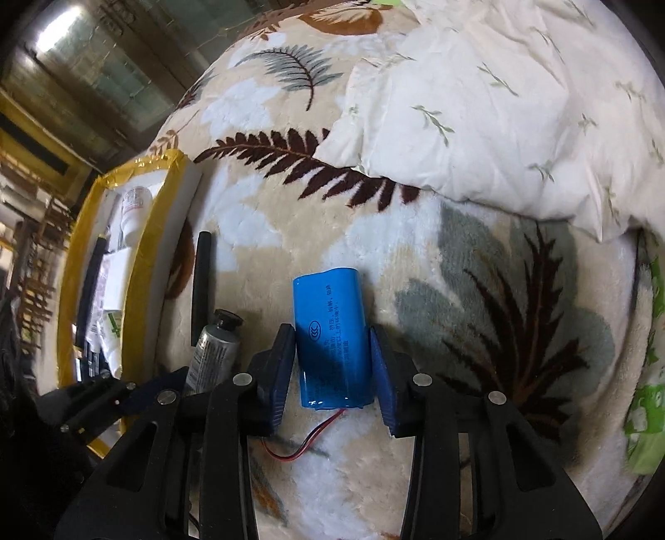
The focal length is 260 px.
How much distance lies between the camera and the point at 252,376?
0.079 meters

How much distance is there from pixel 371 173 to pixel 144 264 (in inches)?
6.69

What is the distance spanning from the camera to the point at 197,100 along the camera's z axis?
26.8 centimetres

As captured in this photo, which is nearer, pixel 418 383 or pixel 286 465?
pixel 418 383

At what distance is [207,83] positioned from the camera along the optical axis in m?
0.279

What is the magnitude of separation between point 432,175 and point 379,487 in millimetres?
161

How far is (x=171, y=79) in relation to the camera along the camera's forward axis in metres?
0.844

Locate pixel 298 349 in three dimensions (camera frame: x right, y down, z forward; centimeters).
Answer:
(-1.4, 3.5, 11.4)

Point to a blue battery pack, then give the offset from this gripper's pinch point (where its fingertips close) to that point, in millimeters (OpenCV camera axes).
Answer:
(330, 337), offset (-1, -8, -19)

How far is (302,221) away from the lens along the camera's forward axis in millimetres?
153

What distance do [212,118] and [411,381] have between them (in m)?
0.307

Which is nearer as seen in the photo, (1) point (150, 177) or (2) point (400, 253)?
(2) point (400, 253)

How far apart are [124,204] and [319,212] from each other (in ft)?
0.643

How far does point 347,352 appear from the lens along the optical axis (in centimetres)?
10.6

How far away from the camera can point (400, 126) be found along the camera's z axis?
0.117 metres

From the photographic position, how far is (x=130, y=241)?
0.176 meters

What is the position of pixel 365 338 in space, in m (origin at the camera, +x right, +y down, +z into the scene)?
(0.016, 0.029, 0.110)

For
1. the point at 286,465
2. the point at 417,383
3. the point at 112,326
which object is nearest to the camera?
the point at 417,383
